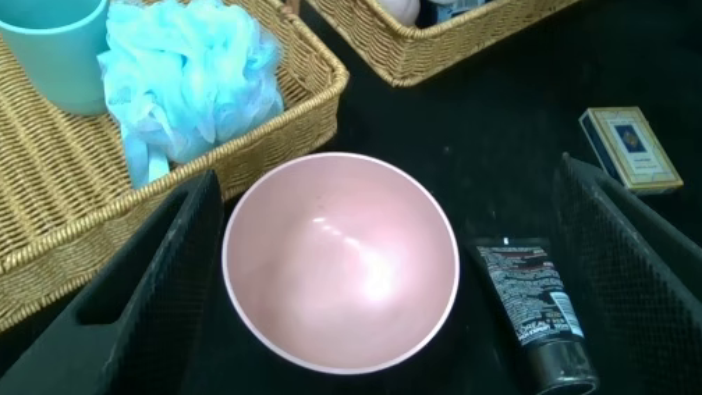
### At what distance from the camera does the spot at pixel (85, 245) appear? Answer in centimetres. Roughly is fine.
29 cm

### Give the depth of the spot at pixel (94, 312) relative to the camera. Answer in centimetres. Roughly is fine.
8 cm

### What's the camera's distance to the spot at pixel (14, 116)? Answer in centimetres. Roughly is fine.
37 cm

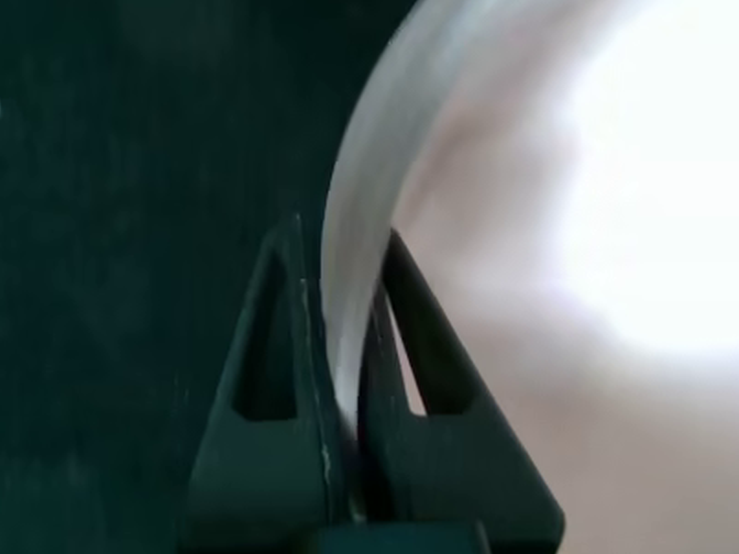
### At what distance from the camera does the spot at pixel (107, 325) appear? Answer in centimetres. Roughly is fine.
15 cm

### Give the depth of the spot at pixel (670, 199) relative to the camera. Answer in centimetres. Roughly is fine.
16 cm

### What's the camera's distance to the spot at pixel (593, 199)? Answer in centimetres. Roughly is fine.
15 cm

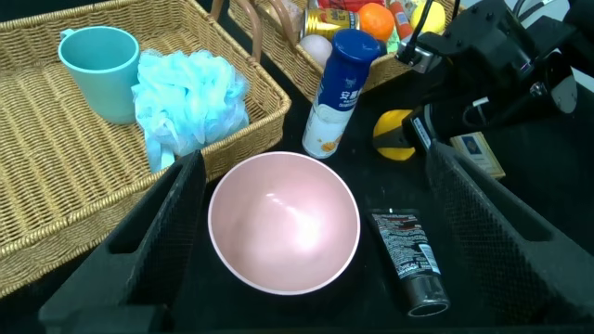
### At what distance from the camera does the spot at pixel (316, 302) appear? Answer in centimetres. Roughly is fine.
32 cm

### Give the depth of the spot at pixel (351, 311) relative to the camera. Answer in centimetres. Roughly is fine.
32 cm

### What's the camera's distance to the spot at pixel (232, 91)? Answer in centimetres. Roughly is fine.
33 cm

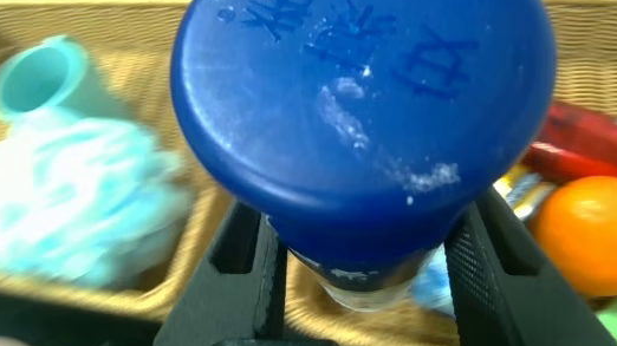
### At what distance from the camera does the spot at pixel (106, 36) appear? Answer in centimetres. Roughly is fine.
47 cm

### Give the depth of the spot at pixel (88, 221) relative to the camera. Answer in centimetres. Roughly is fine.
26 cm

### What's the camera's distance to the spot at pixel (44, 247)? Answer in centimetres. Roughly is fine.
26 cm

